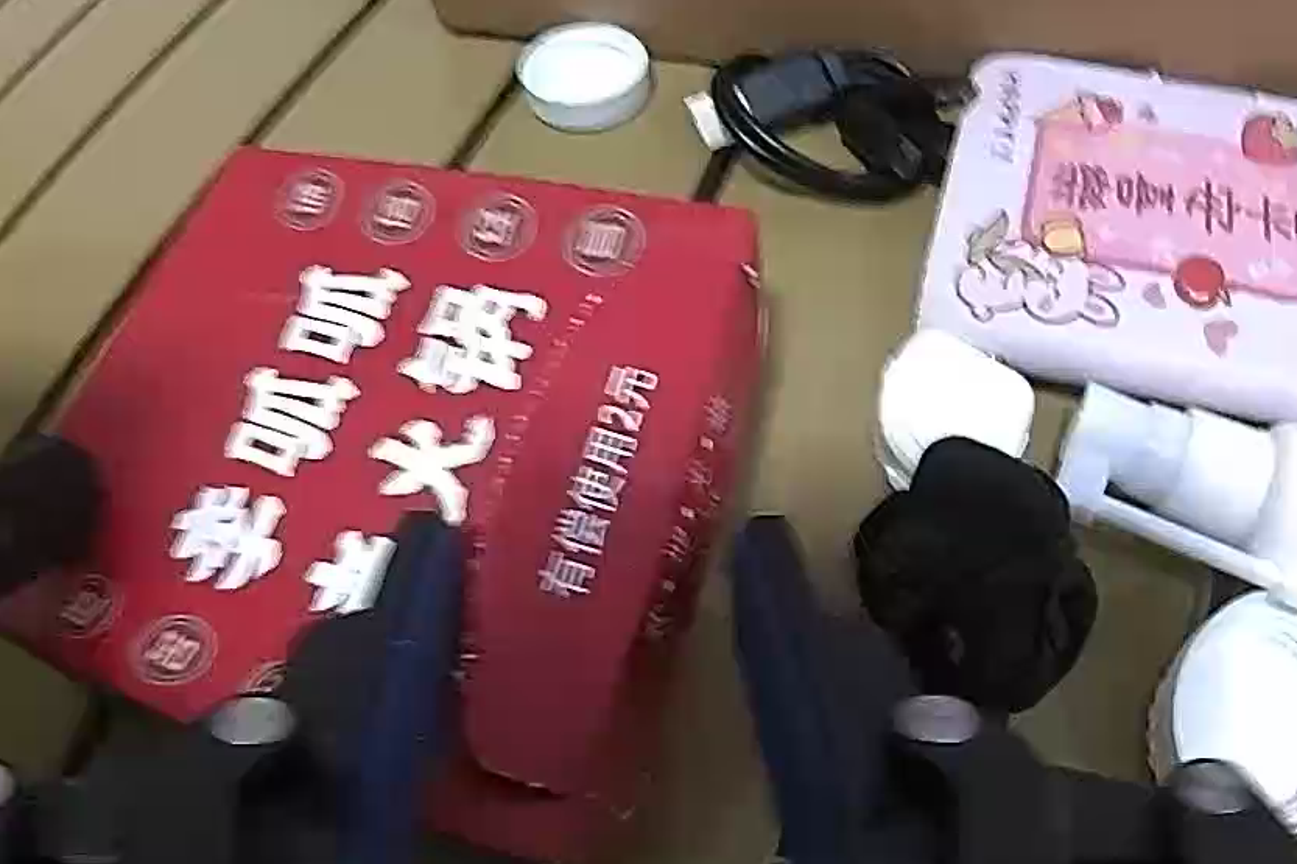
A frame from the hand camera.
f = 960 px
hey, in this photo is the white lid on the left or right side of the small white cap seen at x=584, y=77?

Right

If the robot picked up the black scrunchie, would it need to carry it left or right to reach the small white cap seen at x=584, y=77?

Left

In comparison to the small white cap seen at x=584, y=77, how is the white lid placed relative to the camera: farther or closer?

Closer

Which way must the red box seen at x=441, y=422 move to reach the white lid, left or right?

Right

